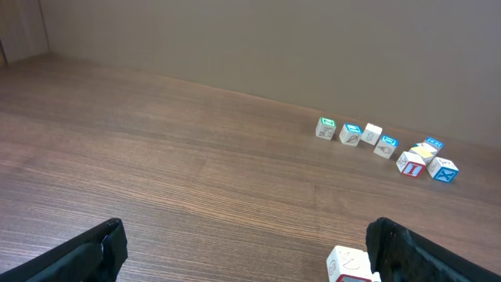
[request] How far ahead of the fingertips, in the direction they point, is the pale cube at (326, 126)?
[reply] Around 15.1 inches.
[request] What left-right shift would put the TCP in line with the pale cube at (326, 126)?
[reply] 5.6 inches right.
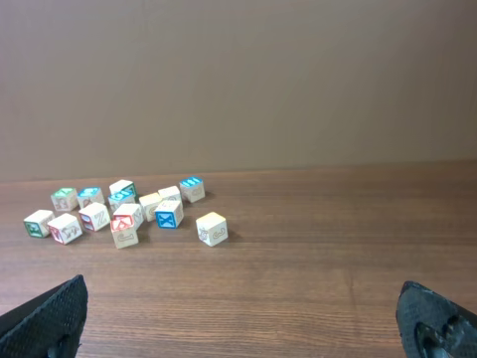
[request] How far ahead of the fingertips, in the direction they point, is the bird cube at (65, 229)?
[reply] Around 12.2 inches.
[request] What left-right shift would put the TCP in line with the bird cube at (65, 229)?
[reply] 10.0 inches left.
